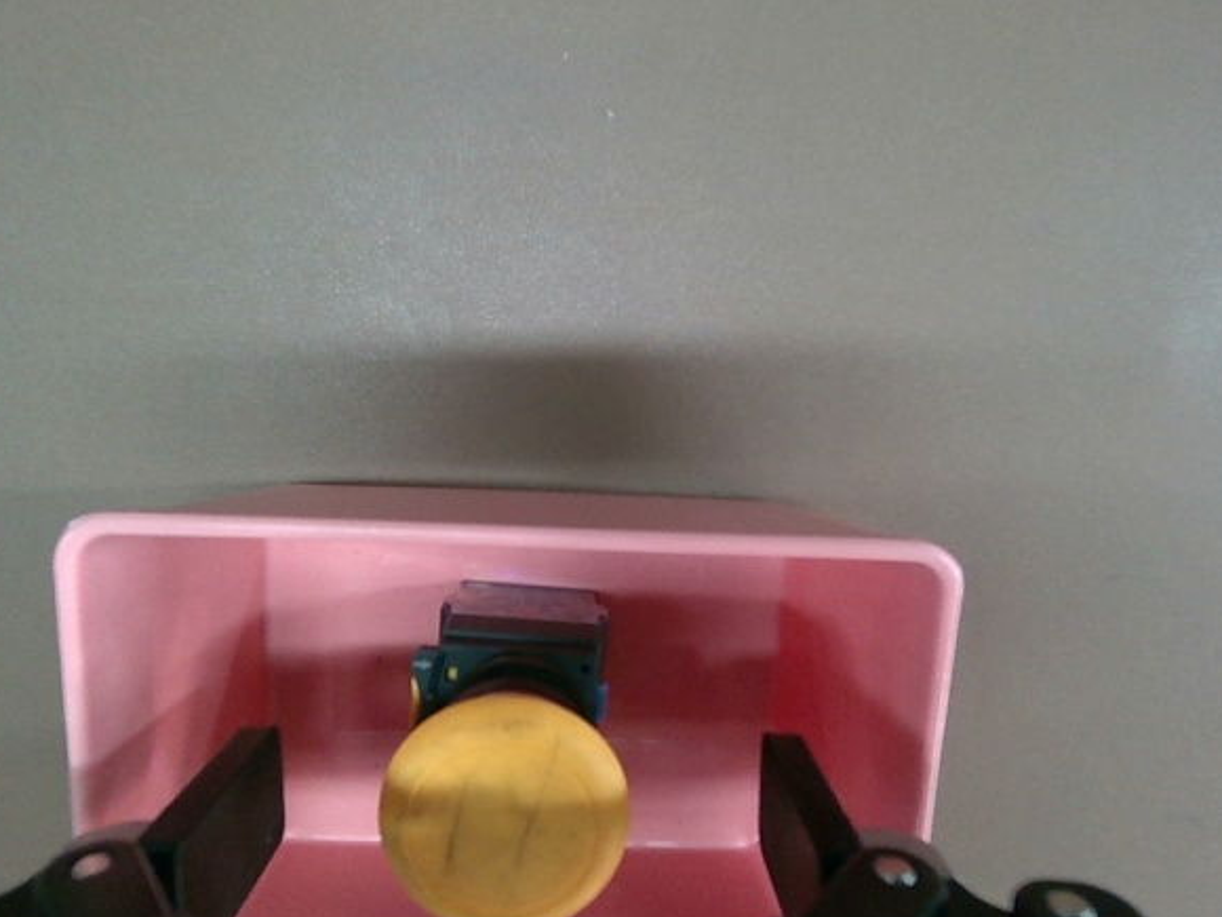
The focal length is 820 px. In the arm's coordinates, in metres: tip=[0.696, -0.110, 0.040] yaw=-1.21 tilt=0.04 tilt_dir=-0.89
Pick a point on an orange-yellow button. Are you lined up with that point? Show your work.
Orange-yellow button: pixel (504, 823)
Where the gripper would land: (528, 753)
Gap right in the picture ≈ -0.002 m
Gap up in the picture ≈ 0.008 m, after correcting for the viewing angle (in raw pixels, the point is below the landing spot)
Picture right, in the arm's axes = (cos(yaw), sin(yaw)) = (cos(-1.21), sin(-1.21)) = (0.353, -0.936)
Picture up, in the arm's axes = (-sin(yaw), cos(yaw)) = (0.936, 0.353)
Move = gap right × picture right + gap up × picture up = -0.002 × (0.353, -0.936) + 0.008 × (0.936, 0.353) = (0.007, 0.005) m
Goal = tip + move = (0.696, -0.110) + (0.007, 0.005) = (0.703, -0.105) m
Length of the move = √(0.007² + 0.005²) = 0.009 m
Lined up (within 0.02 m)? 0.009 < 0.02, so yes
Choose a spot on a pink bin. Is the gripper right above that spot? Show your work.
Pink bin: pixel (515, 528)
Where the gripper would land: (528, 753)
Gap right in the picture ≈ -0.001 m
Gap up in the picture ≈ 0.051 m
Picture right, in the arm's axes = (cos(yaw), sin(yaw)) = (cos(-1.21), sin(-1.21)) = (0.353, -0.936)
Picture up, in the arm's axes = (-sin(yaw), cos(yaw)) = (0.936, 0.353)
Move = gap right × picture right + gap up × picture up = -0.001 × (0.353, -0.936) + 0.051 × (0.936, 0.353) = (0.047, 0.019) m
Goal = tip + move = (0.696, -0.110) + (0.047, 0.019) = (0.743, -0.091) m
Length of the move = √(0.047² + 0.019²) = 0.051 m
Lined up (within 0.02 m)? 0.051 ≥ 0.02, so no
